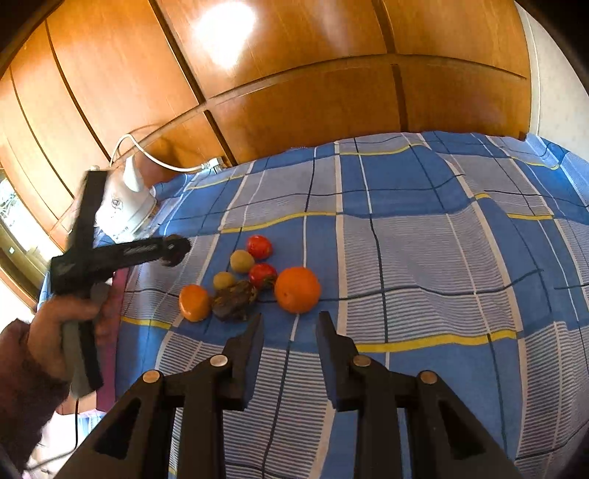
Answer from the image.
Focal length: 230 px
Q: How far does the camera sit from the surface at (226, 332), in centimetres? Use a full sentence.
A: Measured from the camera, the surface at (226, 332) is 20.4cm away.
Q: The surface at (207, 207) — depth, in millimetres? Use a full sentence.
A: From the viewpoint of this photo, the surface at (207, 207) is 367mm away.
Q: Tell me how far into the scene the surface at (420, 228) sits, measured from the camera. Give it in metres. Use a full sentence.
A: The range from the camera to the surface at (420, 228) is 0.212m.
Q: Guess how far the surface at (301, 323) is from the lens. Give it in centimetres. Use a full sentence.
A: Along the camera's viewing axis, the surface at (301, 323) is 18.7cm out.
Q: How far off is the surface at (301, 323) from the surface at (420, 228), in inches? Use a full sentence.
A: Measured point to point, the surface at (420, 228) and the surface at (301, 323) are 6.2in apart.
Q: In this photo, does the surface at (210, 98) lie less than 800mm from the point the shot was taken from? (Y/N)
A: Y
